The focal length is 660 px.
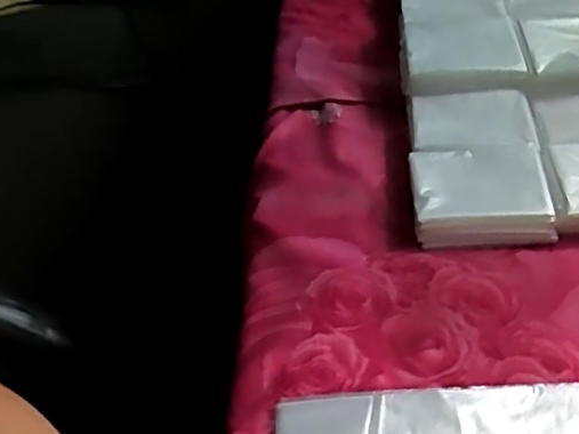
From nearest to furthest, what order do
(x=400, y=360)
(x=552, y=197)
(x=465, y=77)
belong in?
(x=400, y=360) → (x=552, y=197) → (x=465, y=77)

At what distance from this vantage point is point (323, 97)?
55.1 centimetres

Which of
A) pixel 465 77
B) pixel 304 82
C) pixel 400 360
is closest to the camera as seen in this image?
pixel 400 360

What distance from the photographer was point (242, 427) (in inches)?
14.19

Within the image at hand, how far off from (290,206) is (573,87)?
0.743 ft

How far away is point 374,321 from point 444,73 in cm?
20.9

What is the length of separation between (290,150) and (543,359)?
249mm

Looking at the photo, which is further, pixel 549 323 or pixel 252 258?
pixel 252 258

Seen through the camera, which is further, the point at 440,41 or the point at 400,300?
the point at 440,41

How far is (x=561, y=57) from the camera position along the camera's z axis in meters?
0.485

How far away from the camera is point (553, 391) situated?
348 millimetres

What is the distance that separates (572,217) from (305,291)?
0.174 meters

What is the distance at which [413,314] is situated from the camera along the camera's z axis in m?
0.391

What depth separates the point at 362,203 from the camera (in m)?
0.460

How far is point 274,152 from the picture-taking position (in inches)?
20.65

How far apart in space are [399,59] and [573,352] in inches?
10.85

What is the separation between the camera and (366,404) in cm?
35.1

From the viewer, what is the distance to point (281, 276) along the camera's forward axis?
43.0 centimetres

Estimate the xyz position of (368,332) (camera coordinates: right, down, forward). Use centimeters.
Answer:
(4.7, 6.9, 39.0)

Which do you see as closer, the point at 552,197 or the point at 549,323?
the point at 549,323

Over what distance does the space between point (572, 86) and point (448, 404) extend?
0.878 feet

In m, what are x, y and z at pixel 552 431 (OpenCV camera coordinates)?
(0.135, 0.110, 0.334)

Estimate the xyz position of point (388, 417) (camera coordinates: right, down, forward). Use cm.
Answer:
(5.2, 10.5, 34.6)
